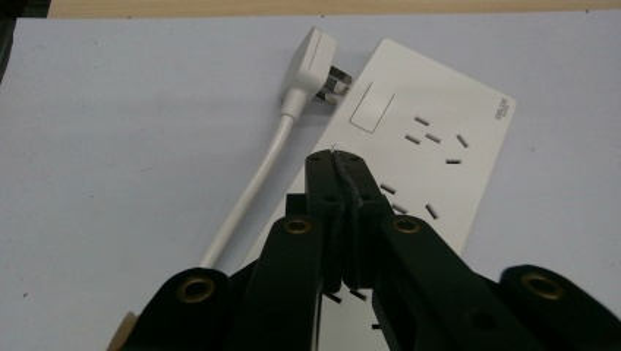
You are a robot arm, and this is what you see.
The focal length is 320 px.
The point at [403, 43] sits 21.4 cm from the camera.
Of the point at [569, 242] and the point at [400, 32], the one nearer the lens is the point at [569, 242].
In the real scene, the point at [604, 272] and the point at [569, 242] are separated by 2.2 cm, point to point.
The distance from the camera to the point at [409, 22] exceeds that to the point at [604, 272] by 5.2 cm.
